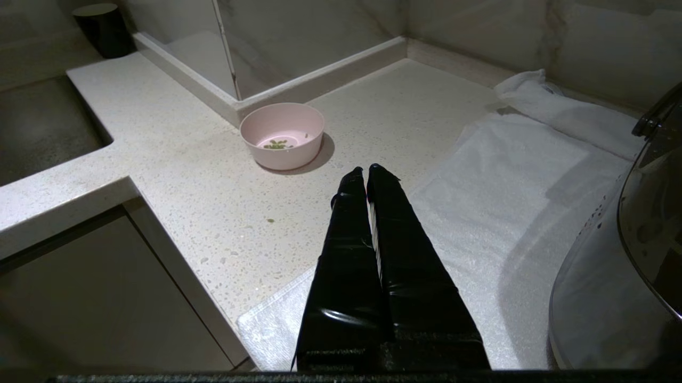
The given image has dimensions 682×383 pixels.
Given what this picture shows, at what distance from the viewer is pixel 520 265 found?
1.142 feet

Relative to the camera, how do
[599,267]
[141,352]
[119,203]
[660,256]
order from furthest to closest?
[141,352], [119,203], [599,267], [660,256]

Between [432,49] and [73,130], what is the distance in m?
0.845

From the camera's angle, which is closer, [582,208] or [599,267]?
[599,267]

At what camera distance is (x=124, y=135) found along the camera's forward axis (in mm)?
562

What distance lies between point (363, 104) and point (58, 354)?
2.188 feet

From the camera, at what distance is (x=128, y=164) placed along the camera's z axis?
0.507 meters

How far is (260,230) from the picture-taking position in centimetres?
40.5

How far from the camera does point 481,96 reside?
1.995ft

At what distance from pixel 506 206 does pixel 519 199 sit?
2.0cm

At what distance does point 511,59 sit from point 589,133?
8.16 inches

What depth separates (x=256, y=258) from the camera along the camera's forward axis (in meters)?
0.378

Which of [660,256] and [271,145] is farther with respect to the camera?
[271,145]

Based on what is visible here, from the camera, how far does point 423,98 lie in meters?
0.612

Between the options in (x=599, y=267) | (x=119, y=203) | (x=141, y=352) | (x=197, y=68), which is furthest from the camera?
(x=141, y=352)

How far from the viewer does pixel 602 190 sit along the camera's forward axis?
0.411 m

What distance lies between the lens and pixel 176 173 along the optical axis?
1.599 ft

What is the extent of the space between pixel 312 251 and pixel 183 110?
402 mm

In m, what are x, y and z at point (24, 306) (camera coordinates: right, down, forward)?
(-0.457, 0.160, 0.496)

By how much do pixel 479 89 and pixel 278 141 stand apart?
38.0 centimetres

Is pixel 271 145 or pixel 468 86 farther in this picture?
pixel 468 86

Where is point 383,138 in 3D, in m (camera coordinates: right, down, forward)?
(0.065, -0.088, 0.530)

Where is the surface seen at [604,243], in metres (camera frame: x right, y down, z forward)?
(0.161, 0.029, 0.209)
